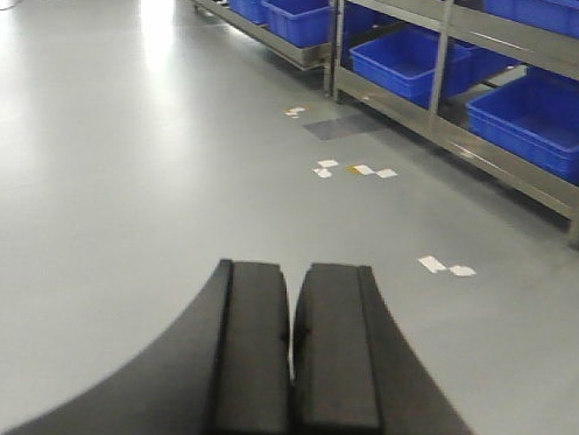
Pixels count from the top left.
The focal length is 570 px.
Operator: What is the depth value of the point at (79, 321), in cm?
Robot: 137.1 centimetres or so.
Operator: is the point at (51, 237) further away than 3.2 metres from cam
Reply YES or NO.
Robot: NO.
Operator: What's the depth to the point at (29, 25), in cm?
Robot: That's 348.0 centimetres.
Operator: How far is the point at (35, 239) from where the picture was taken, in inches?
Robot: Maybe 64.2 inches.
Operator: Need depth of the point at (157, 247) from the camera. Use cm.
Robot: The depth is 162.0 centimetres.
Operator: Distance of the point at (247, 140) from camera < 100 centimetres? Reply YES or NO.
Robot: NO.
